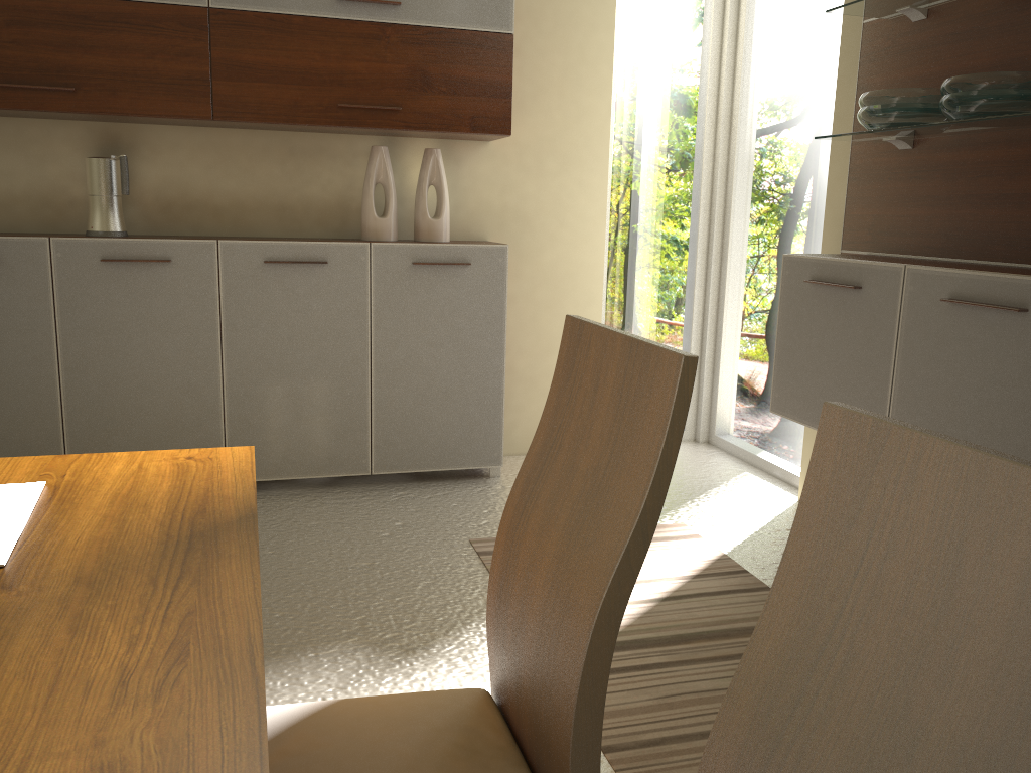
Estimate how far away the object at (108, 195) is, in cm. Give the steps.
Opposite edges: (110, 155), (110, 236)
Physical span ≈ 31.0 cm
Apparent span = 236 − 155 = 81 px
Focal length ≈ 890 px
Distance = focal length × physical span / apparent span = 890 × 31.0 / 81 = 340.6 cm
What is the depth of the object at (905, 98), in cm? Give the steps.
Opposite edges: (858, 100), (941, 97)
Physical span ≈ 25.6 cm
Apparent span = √((941 − 858)² + (100 − 97)²) = 83 px
Distance = focal length × physical span / apparent span = 890 × 25.6 / 83 = 274.5 cm
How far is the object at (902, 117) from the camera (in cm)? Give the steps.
Opposite edges: (857, 119), (947, 117)
Physical span ≈ 27.8 cm
Apparent span = √((947 − 857)² + (119 − 117)²) = 90 px
Distance = focal length × physical span / apparent span = 890 × 27.8 / 90 = 274.9 cm
